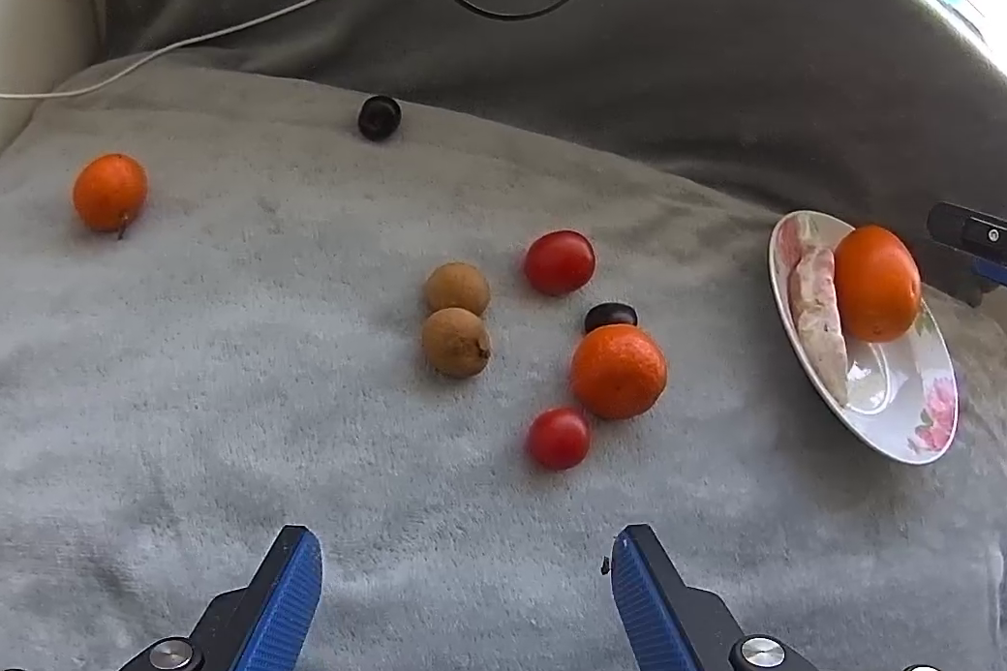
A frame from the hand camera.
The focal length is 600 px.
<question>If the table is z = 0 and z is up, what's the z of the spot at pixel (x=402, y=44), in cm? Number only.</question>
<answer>1.5</answer>
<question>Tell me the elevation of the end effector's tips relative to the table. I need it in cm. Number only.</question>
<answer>9.0</answer>
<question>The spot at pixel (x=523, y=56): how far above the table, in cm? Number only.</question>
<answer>3.1</answer>
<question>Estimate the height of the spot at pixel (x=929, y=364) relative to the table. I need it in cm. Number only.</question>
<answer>2.1</answer>
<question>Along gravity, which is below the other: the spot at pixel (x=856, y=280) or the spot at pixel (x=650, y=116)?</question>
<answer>spot at pixel (x=650, y=116)</answer>
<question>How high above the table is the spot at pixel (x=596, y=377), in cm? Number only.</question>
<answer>2.1</answer>
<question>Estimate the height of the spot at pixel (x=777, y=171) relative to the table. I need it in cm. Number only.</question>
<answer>1.7</answer>
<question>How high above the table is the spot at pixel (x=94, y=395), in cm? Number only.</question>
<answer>0.0</answer>
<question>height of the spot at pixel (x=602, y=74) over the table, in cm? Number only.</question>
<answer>3.5</answer>
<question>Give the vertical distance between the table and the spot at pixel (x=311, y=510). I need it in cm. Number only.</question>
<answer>0.0</answer>
